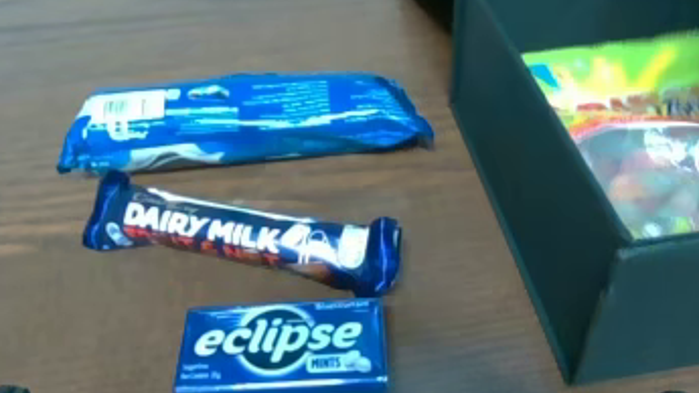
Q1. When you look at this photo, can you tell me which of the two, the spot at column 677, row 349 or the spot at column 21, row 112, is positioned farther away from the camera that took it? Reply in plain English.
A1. The spot at column 21, row 112 is further away.

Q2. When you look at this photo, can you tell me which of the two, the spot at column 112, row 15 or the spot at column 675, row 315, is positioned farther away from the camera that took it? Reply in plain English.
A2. The spot at column 112, row 15 is further away.

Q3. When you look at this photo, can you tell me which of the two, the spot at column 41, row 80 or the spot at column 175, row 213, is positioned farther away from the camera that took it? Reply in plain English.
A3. The spot at column 41, row 80 is further away.

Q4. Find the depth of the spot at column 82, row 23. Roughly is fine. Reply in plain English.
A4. I'd estimate 47 centimetres.

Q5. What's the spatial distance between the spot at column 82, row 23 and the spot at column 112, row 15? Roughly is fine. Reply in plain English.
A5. Best guess: 2 centimetres.

